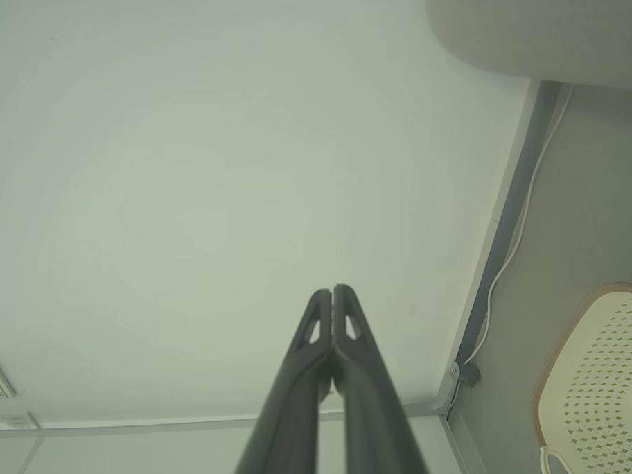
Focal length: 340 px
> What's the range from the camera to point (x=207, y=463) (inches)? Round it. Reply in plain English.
Along the camera's viewing axis, point (x=207, y=463) is 35 in out.
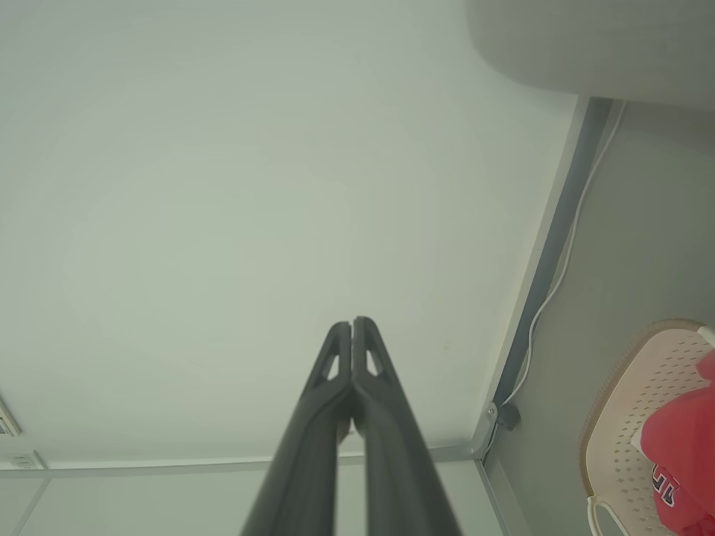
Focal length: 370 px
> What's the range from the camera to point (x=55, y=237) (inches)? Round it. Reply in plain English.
Along the camera's viewing axis, point (x=55, y=237) is 27 in out.
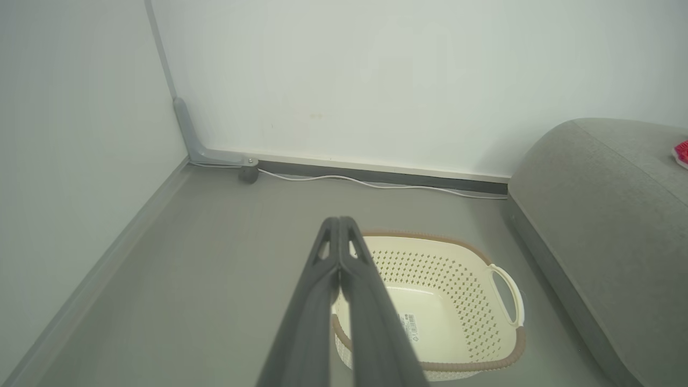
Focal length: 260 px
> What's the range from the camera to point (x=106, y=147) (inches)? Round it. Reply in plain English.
Along the camera's viewing axis, point (x=106, y=147) is 20 in out.
